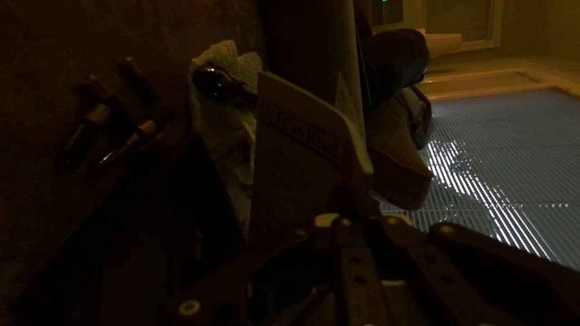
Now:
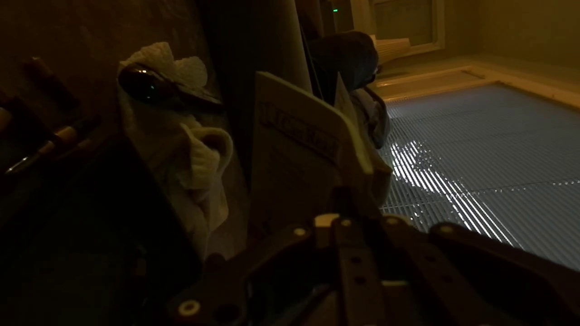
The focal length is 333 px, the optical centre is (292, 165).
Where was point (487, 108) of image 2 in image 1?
[540, 115]
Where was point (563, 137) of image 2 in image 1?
out of view
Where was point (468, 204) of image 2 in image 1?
[509, 215]
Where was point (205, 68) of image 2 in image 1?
[261, 63]
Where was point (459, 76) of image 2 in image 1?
[512, 78]
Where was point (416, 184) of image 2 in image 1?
[454, 189]
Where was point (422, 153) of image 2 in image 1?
[463, 157]
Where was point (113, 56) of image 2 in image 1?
[186, 53]
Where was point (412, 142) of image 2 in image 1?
[454, 145]
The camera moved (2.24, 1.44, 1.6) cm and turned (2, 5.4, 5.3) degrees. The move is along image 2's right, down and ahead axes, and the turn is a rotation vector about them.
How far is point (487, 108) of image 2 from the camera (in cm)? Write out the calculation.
Match in image 1: (540, 115)
Lens distortion: small
Corrected for the turn = (540, 115) rotated by (-2, -5.4, -5.3) degrees = (489, 110)
Parallax in x = 489 − 487 = 2 px, too small to triangulate
Depth ≈ 257.3 cm
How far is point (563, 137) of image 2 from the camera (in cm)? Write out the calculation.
Match in image 1: out of view, so can't triangulate
Depth ≈ 187.4 cm
